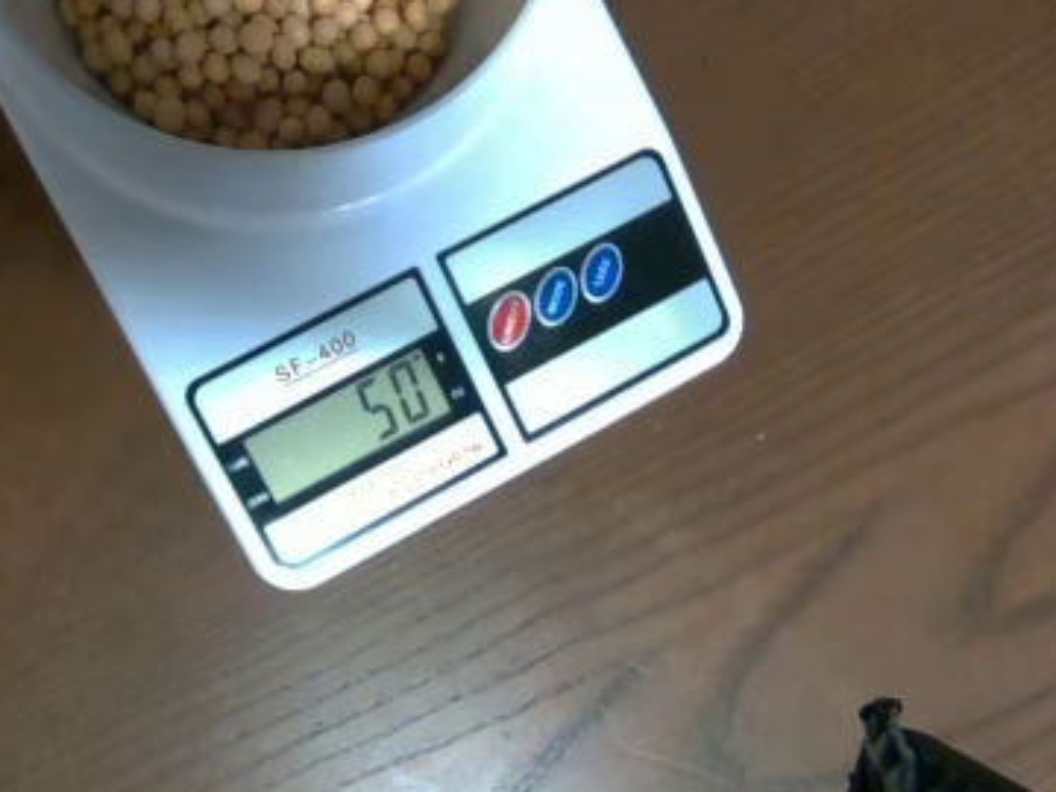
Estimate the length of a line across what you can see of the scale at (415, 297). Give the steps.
Physical size ≈ 15.1 cm
Opposite edges: (93, 272), (603, 2)
Size in the image = √((603 - 93)² + (272 - 2)²) = 577 px
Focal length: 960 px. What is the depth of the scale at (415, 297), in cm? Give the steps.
Depth = focal length × physical size / size in the image = 960 × 15.1 / 577 = 25.1 cm
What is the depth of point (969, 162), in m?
0.292
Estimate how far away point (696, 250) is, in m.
0.260
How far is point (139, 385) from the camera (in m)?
0.258
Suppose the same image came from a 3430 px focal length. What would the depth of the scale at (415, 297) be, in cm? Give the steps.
Depth = focal length × physical size / size in the image = 3430 × 15.1 / 577 = 89.8 cm
